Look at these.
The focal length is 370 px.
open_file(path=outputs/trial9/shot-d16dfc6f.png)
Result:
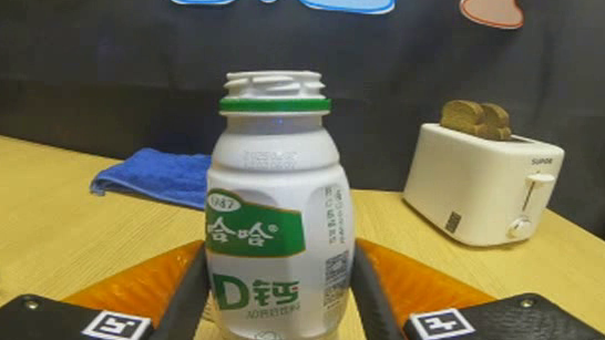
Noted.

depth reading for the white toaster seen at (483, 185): 0.364 metres
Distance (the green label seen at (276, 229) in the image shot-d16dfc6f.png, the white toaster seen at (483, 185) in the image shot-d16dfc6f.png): 0.321 metres
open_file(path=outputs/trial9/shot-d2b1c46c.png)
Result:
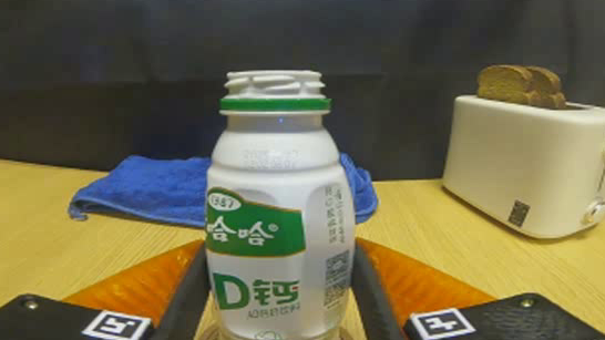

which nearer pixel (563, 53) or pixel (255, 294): pixel (255, 294)
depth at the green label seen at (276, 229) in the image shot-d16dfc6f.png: 0.117 metres
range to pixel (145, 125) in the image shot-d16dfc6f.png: 0.571 metres
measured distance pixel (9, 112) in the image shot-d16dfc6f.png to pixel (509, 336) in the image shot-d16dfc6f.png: 0.829 metres
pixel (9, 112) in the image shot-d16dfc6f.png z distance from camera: 0.558 metres
